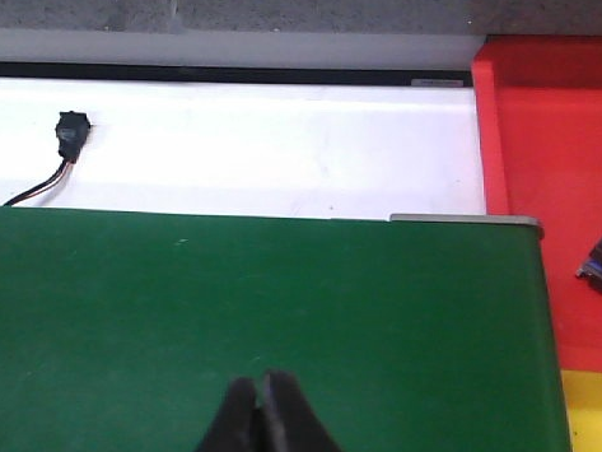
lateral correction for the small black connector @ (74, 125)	Left.
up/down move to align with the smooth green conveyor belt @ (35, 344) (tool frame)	Down by 8.2 cm.
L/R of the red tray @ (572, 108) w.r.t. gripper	Right.
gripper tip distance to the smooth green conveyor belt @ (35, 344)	22.9 cm.
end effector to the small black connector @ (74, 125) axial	37.6 cm.
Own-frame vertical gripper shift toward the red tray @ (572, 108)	Up.
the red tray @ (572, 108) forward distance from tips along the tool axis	36.1 cm.
